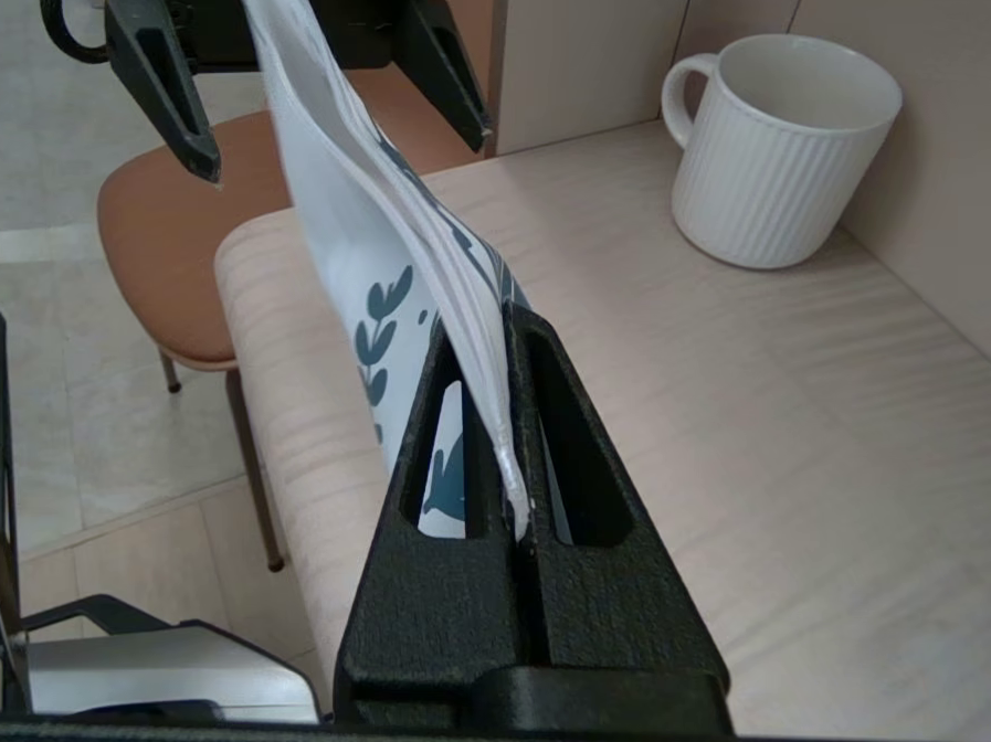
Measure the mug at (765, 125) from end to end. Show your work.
True size ≈ 12.8 cm
Endpoints: (695, 246), (817, 39)
Size in the image = √((817 - 695)² + (246 - 39)²) = 240 px
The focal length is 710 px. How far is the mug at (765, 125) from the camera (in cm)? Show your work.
Depth = focal length · true size / size in the image = 710 · 12.8 / 240 = 37.9 cm
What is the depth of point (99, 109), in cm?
207.2
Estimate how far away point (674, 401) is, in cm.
35.0
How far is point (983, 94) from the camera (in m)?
0.337
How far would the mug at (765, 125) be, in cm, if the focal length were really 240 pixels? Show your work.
Depth = focal length · true size / size in the image = 240 · 12.8 / 240 = 12.8 cm
